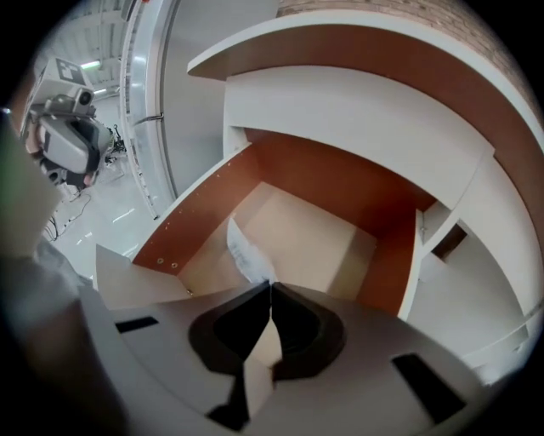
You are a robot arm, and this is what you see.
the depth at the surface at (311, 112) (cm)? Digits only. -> 10.4
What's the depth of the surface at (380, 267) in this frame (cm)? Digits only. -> 14.6
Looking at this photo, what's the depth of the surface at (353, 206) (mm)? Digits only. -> 196
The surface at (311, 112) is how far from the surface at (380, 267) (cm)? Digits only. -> 21.3
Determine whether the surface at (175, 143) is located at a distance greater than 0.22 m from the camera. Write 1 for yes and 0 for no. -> 1
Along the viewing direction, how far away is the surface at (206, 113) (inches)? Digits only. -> 14.6
